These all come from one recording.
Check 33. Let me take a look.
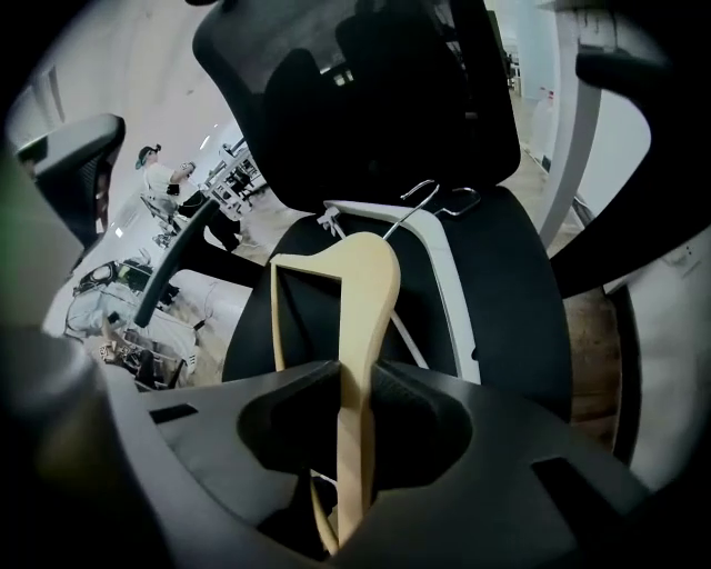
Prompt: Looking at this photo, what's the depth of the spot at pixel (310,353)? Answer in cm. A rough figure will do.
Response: 20 cm

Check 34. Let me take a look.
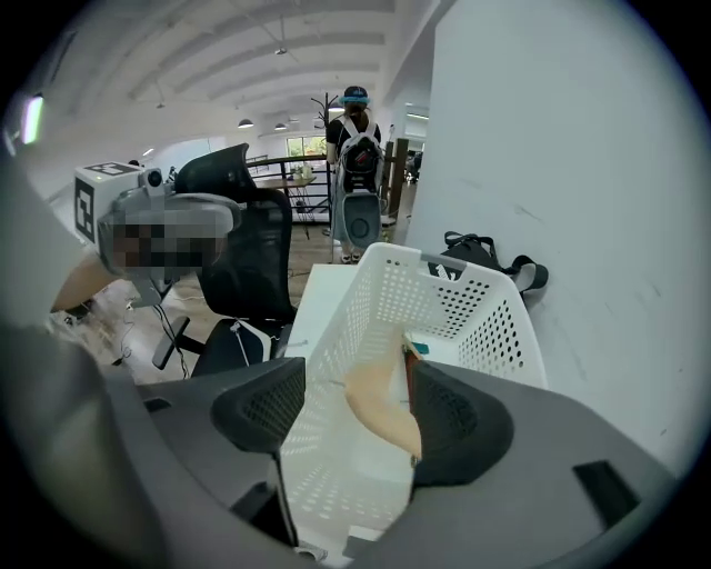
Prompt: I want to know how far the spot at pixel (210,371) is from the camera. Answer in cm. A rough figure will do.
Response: 53 cm

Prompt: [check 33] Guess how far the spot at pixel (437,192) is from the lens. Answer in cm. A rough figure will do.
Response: 26 cm

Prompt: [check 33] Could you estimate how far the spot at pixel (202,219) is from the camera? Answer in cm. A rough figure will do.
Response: 22 cm

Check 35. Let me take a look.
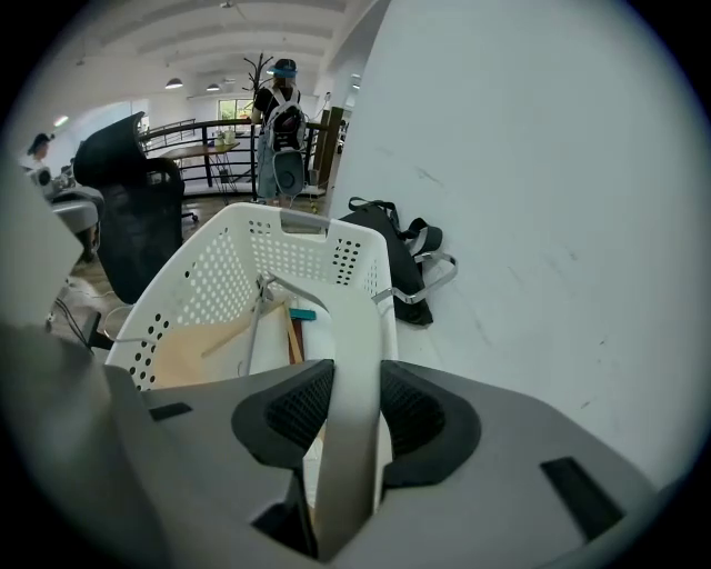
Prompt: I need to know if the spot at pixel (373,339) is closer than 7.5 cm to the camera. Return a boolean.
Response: false

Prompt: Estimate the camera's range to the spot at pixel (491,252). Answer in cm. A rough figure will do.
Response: 25 cm

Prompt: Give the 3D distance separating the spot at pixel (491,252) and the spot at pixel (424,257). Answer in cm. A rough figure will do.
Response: 15 cm

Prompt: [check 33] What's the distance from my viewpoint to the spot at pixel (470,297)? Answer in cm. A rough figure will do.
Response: 16 cm

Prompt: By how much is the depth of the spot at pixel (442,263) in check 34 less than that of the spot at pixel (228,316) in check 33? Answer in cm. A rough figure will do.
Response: 95 cm

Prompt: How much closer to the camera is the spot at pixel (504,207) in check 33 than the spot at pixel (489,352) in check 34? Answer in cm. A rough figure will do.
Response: 6 cm

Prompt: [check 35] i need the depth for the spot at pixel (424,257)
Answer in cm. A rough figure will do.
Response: 38 cm

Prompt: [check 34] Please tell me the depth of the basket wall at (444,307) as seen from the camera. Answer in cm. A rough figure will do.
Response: 32 cm

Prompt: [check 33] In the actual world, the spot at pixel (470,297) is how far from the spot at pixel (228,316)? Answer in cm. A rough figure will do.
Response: 163 cm

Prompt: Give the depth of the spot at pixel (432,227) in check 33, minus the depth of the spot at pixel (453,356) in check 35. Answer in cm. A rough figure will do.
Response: -10 cm

